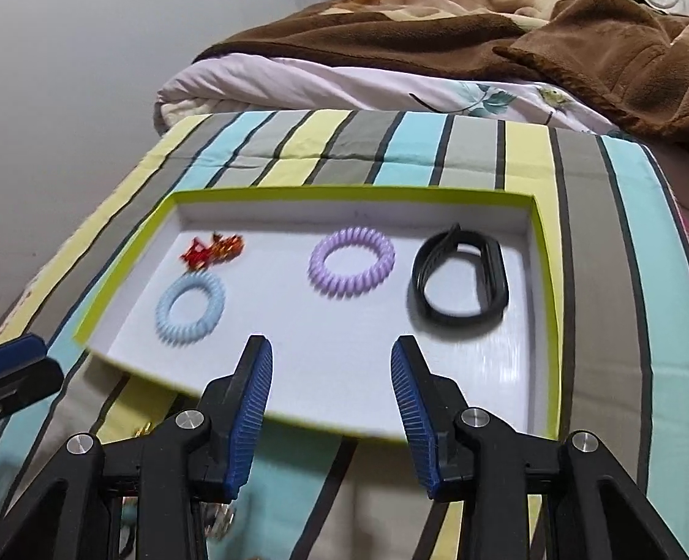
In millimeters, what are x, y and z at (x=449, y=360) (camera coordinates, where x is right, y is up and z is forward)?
(55, -43, 191)

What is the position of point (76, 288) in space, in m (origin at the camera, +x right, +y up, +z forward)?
(-0.244, -0.013, 0.282)

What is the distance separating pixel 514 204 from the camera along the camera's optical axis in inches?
8.57

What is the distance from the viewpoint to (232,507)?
0.523ft

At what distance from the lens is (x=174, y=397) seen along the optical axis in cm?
20.5

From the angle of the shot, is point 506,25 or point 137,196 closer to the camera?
point 137,196

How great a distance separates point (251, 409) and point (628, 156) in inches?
14.28

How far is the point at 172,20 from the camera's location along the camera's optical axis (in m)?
1.074

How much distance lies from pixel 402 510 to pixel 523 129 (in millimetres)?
326

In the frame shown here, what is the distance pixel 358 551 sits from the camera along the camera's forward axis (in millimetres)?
139

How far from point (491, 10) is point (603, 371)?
1.042m

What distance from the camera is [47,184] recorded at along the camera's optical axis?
37.33 inches

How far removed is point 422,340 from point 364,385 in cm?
4.0

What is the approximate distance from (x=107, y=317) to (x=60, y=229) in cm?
118.1

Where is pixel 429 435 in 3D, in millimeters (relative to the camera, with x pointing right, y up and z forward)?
(19, -35, 77)

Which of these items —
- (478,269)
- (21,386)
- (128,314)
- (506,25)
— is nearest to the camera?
(21,386)

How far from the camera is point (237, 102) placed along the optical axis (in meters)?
0.606

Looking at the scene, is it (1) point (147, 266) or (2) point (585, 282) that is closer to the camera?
(2) point (585, 282)

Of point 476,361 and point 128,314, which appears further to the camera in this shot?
point 128,314

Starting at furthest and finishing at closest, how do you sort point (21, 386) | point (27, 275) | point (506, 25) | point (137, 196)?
point (27, 275), point (506, 25), point (137, 196), point (21, 386)

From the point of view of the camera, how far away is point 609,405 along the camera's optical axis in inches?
6.04

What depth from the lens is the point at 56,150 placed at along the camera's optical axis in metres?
0.933

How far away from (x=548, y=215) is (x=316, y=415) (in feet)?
0.676
